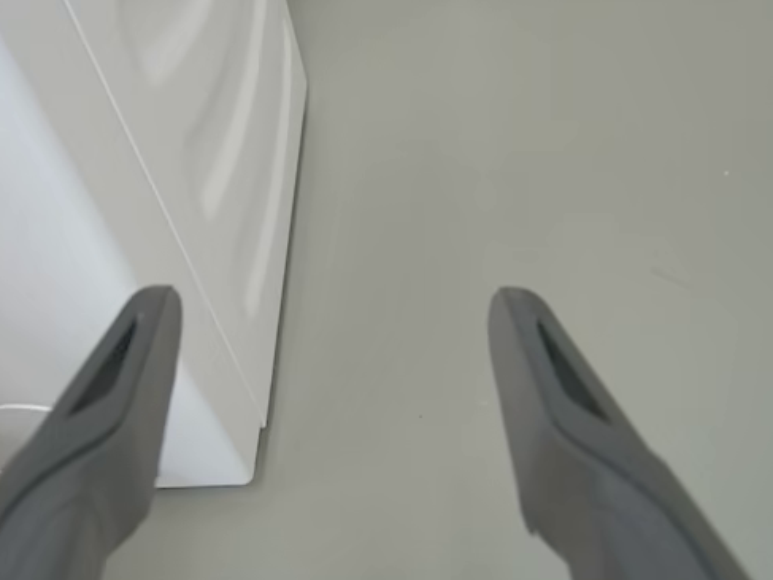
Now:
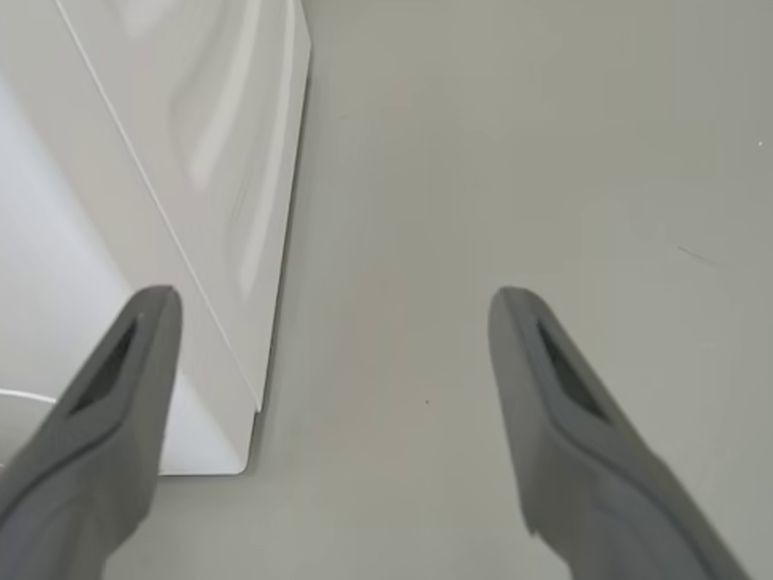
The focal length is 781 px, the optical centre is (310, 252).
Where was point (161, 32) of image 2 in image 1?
[175, 78]
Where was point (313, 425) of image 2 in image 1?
[315, 438]
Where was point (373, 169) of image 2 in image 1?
[368, 199]
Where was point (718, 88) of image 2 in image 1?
[688, 121]
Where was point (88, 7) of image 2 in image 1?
[116, 59]
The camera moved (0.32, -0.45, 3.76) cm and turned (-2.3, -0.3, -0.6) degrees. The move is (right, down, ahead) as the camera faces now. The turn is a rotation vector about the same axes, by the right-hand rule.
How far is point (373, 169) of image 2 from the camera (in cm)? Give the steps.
In image 1: (368, 199)
Lens distortion: small
With the camera's turn undone = (368, 199) rotated by (2.3, 0.3, 0.6) degrees = (373, 168)
Parallax in y = 168 − 169 = -1 px, too small to triangulate
Depth ≈ 61.2 cm
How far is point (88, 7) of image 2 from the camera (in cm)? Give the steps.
In image 1: (116, 59)
Lens distortion: small
With the camera's turn undone = (116, 59) rotated by (2.3, 0.3, 0.6) degrees = (120, 24)
Parallax in x = 120 − 88 = 32 px
Pixels from centre = 120 − 310 = -190 px
Depth = (focal length × move right − pixels from centre × move ahead) ÷ parallax = (781 × 0.32 − (-190) × 3.76) ÷ 32 = (249.92 − (-714.4)) ÷ 32 = 964.32 ÷ 32 = 30.1 cm
